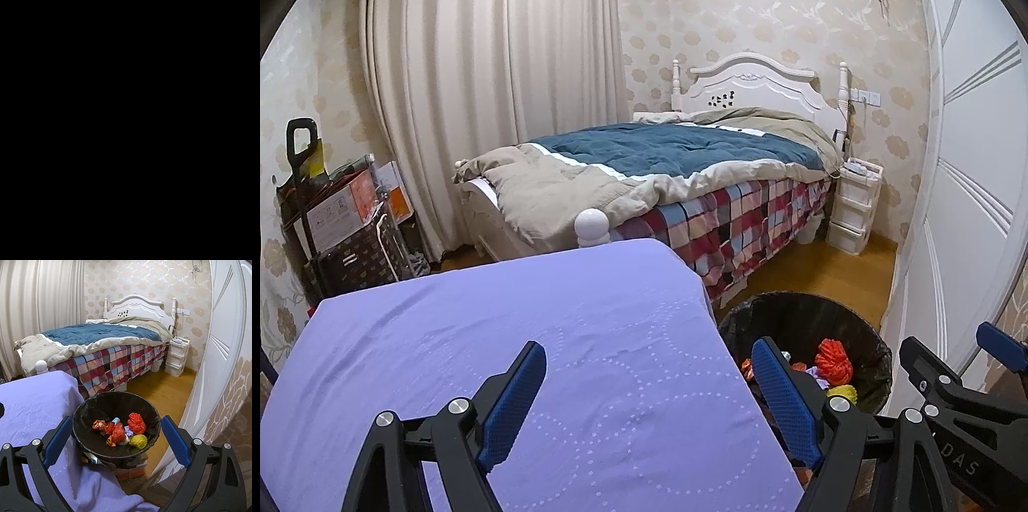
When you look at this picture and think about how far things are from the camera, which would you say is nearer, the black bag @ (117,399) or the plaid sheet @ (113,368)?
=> The black bag
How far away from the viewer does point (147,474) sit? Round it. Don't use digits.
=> Sixty-four centimetres
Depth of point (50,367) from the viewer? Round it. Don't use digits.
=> Forty-nine centimetres
